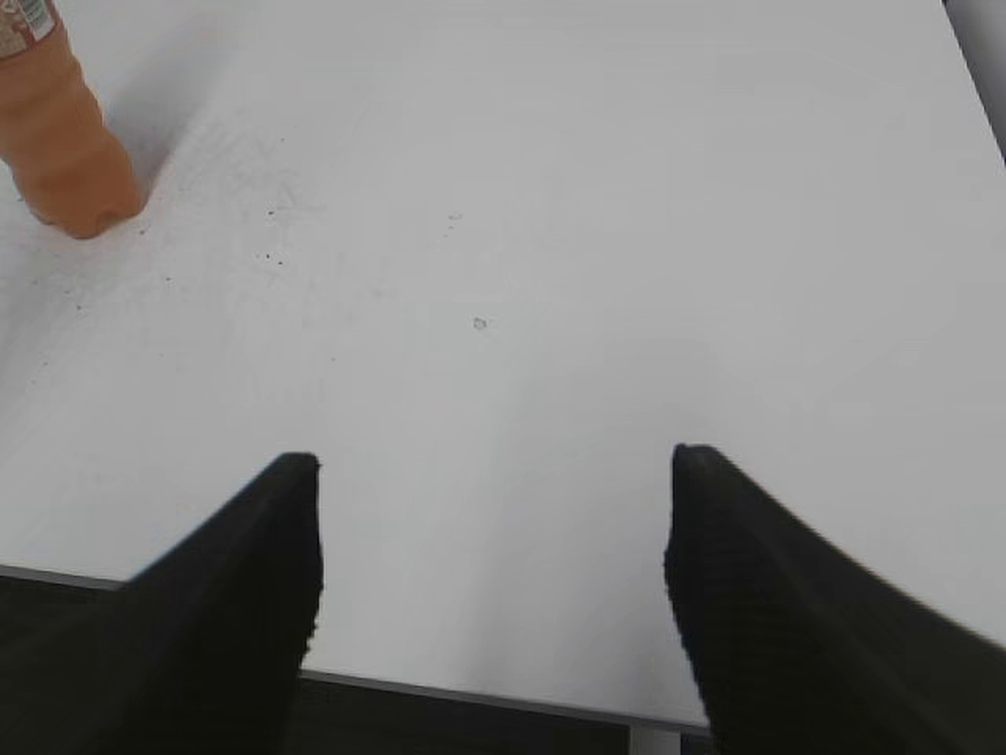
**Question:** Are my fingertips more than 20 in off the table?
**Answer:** no

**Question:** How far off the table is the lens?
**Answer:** 12.9 in

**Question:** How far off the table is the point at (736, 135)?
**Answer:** 0.0 in

